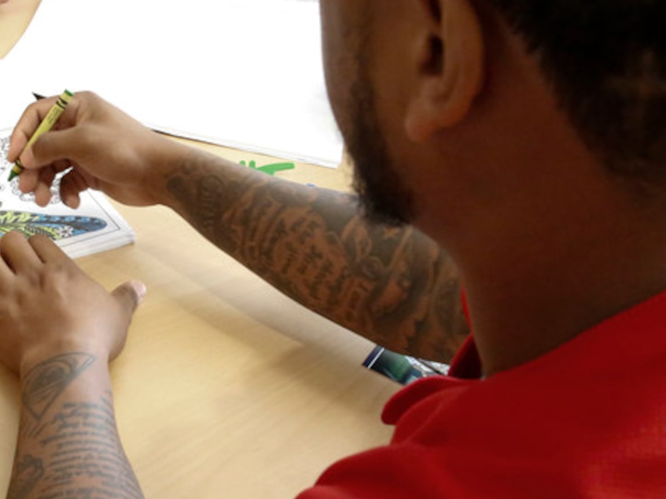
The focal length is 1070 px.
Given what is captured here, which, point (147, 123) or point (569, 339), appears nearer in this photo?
point (569, 339)

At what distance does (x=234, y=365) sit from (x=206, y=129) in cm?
37

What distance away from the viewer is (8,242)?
2.95 feet

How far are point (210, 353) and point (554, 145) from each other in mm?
434

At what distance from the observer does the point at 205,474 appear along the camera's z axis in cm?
77

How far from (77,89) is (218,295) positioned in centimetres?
38

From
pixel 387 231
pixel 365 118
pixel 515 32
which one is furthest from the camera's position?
pixel 387 231

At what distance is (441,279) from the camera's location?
36.8 inches

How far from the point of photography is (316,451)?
2.64 feet

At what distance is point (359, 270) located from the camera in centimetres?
94

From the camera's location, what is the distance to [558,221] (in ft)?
1.82

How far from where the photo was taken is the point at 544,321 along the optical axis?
61cm

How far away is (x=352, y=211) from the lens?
99cm

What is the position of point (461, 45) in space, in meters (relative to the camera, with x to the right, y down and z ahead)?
(0.06, -0.09, 0.51)

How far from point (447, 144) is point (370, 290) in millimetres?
382

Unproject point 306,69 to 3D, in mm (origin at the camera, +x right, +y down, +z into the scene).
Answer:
(-32, -219, 1299)

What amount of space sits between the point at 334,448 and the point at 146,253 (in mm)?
287

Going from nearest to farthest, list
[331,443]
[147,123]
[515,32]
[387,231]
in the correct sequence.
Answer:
[515,32], [331,443], [387,231], [147,123]

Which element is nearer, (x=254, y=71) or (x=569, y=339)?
(x=569, y=339)

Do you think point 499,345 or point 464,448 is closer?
point 464,448

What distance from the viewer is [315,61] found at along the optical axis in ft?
4.35

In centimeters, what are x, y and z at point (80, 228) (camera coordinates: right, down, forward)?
(-24, -2, 99)

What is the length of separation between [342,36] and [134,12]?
2.74ft
